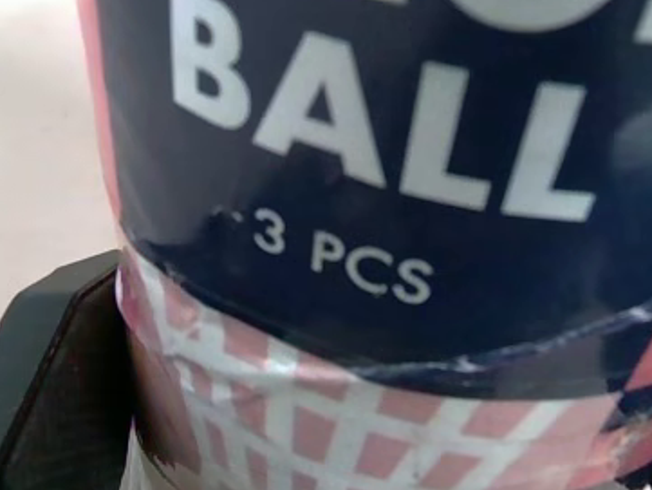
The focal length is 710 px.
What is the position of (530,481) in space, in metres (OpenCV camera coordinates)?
(0.017, 0.019, 0.059)

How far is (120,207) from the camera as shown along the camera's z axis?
0.06 m

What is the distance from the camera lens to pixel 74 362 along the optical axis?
0.227ft

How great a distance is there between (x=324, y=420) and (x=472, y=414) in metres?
0.01

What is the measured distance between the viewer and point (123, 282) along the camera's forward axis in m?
0.07

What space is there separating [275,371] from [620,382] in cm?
2.7

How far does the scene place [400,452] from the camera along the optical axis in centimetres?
5.8

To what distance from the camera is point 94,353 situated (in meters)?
0.07

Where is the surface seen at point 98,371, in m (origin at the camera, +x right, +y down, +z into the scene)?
(-0.024, 0.013, 0.075)

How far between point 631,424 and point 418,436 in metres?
0.02

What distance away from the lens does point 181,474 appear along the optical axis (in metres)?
0.07

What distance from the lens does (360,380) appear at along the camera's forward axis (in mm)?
55

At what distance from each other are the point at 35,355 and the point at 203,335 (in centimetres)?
1.8

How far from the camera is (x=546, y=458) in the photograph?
58 millimetres

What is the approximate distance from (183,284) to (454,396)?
0.076 ft

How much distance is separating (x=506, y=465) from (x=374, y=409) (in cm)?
1.2

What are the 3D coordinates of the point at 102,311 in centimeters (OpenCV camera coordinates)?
(-2.3, 0.7, 7.5)

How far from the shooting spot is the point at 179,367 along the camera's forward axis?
62 mm
